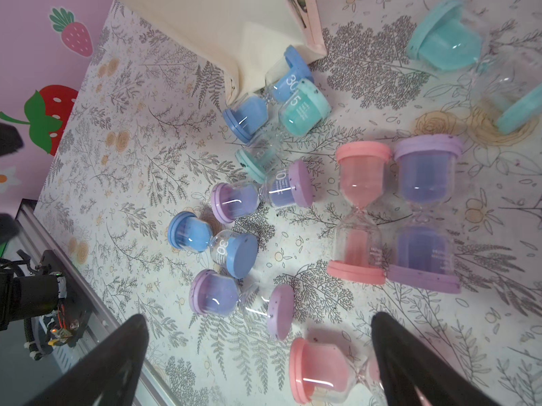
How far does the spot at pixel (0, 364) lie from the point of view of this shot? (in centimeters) Roughly 43.4 cm.
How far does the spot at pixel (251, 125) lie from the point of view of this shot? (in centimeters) Roughly 26.0 cm.
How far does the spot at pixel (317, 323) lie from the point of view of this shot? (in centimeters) Roughly 22.0 cm.
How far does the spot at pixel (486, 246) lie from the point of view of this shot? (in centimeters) Roughly 18.0 cm.
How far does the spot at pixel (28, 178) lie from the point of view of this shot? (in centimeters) Roughly 53.6 cm.
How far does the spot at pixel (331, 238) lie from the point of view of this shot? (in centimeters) Roughly 22.7 cm.
